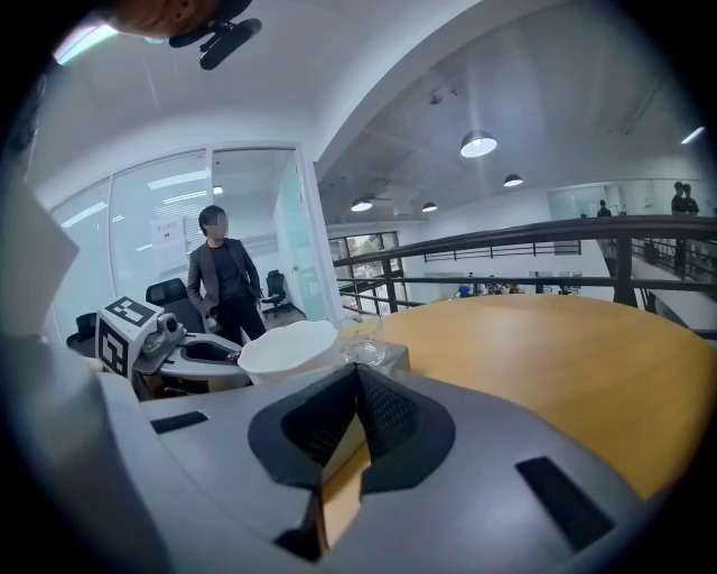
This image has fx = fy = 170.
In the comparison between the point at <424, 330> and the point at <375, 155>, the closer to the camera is the point at <424, 330>.
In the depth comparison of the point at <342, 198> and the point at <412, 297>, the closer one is the point at <342, 198>.
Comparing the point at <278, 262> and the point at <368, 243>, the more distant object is the point at <368, 243>.
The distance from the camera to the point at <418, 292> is 6.4m.
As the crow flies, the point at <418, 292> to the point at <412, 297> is 0.3m.
